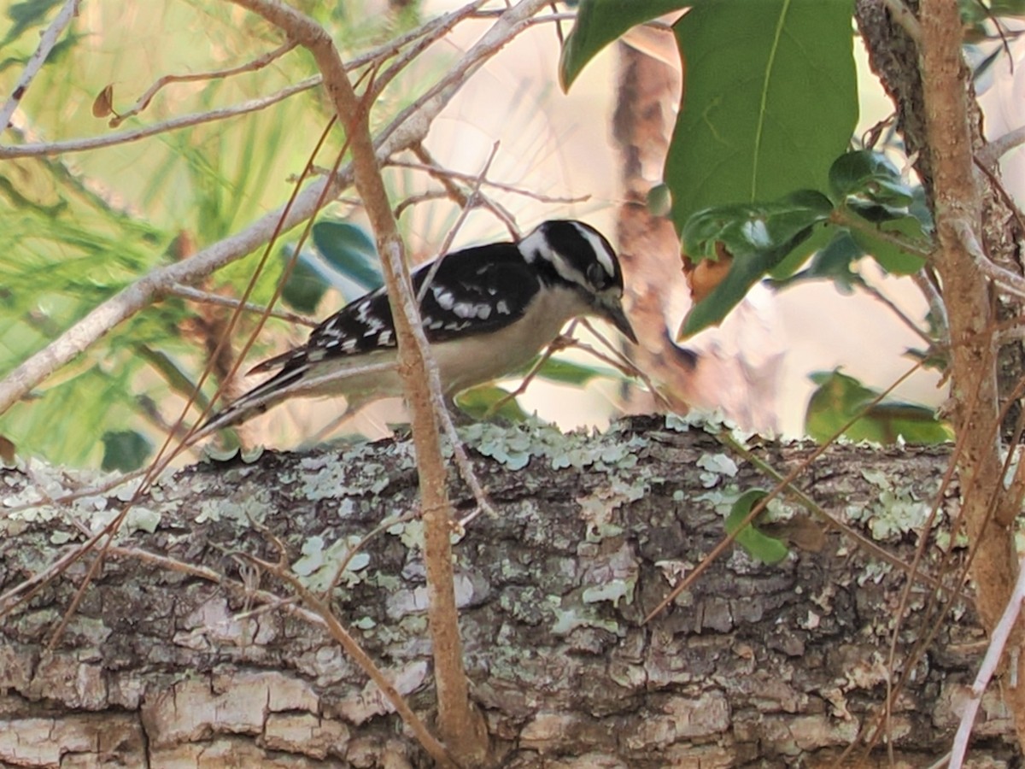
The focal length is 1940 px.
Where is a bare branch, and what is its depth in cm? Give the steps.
Location: (198, 77)
Opposite edges: (109, 124), (294, 44)
Span in the image = √((294 − 109)² + (124 − 44)²) = 202 px
Physical span ≈ 6.1 cm
Depth = focal length × physical span ÷ span in the image = 1940 × 6.1 ÷ 202 = 58.6 cm
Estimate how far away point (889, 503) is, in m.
0.776
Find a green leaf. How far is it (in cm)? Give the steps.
Location: (746, 247)
Opposite edges: (680, 329), (809, 190)
Span in the image = √((809 − 680)² + (329 − 190)²) = 190 px
Physical span ≈ 6.0 cm
Depth = focal length × physical span ÷ span in the image = 1940 × 6.0 ÷ 190 = 61.3 cm
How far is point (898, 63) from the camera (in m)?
0.835
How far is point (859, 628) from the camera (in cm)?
74.7
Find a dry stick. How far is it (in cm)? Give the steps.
Location: (185, 408)
Opposite edges: (50, 646), (333, 121)
Span in the image = √((333 − 50)² + (646 − 121)²) = 596 px
Physical span ≈ 19.7 cm
Depth = focal length × physical span ÷ span in the image = 1940 × 19.7 ÷ 596 = 64.1 cm
